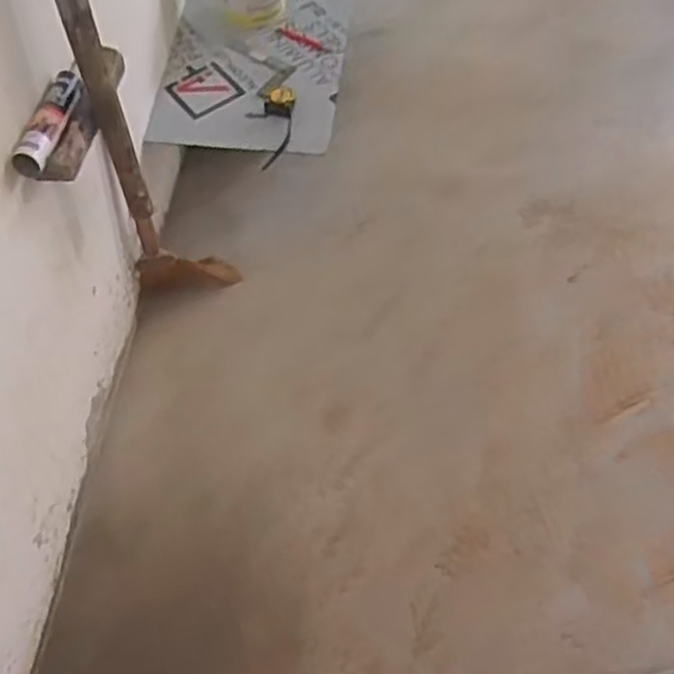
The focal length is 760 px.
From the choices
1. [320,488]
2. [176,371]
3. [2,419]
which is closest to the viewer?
[2,419]

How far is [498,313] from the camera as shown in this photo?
6.353 feet

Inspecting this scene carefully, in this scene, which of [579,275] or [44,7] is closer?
[44,7]

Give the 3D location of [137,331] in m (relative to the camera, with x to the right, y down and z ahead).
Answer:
(-0.498, -0.009, 1.841)

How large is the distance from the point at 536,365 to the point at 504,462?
0.856ft

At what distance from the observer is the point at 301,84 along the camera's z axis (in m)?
1.901

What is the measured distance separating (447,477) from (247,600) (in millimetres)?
512

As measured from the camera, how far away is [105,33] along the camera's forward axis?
5.239 ft

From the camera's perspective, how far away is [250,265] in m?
2.019

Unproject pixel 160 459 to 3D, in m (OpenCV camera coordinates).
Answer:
(-0.399, 0.280, 1.645)

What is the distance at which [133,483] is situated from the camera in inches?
61.99

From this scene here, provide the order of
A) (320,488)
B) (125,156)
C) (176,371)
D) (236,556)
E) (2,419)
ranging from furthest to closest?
1. (176,371)
2. (320,488)
3. (236,556)
4. (125,156)
5. (2,419)

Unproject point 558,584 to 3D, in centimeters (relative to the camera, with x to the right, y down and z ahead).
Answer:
(43.2, 50.3, 156.6)

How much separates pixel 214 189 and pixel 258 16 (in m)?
0.437

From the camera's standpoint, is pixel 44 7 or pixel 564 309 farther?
pixel 564 309

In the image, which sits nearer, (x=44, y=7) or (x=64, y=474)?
(x=44, y=7)

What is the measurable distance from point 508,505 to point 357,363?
1.660 ft

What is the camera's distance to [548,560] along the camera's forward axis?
62.53 inches

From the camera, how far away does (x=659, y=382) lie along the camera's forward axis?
5.869 feet

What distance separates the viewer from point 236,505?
5.201ft

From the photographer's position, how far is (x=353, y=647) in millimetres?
1445

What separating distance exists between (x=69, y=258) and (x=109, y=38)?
50.8cm

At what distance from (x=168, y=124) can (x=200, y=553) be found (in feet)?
3.404
